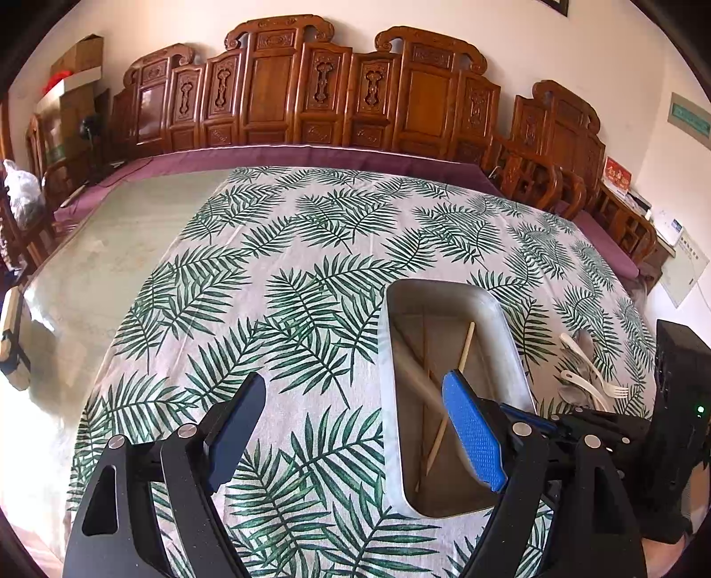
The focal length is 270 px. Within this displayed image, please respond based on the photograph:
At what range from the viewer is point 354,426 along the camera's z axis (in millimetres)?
213

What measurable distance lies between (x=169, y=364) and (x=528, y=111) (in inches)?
62.88

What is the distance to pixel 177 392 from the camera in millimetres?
207

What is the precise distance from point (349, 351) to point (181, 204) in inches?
17.32

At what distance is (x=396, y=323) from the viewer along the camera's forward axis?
0.287 meters

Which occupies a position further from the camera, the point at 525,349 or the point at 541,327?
the point at 541,327

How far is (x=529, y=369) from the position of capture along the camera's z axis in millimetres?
265

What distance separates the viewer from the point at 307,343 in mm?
263

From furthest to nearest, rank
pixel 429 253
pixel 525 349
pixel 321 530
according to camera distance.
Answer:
pixel 429 253 > pixel 525 349 > pixel 321 530

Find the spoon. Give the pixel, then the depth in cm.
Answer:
[584,382], 23.2 cm

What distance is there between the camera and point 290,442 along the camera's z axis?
19.7cm

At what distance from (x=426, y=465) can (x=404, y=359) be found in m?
0.105

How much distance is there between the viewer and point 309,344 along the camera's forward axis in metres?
0.263

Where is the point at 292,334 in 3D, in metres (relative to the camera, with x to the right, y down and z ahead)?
(-0.063, 0.031, 0.269)

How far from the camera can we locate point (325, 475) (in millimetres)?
182

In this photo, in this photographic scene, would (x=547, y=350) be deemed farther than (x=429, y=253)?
No

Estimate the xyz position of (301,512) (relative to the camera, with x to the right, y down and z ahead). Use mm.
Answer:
(-40, 158, 159)

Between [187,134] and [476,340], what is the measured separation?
1.478 meters
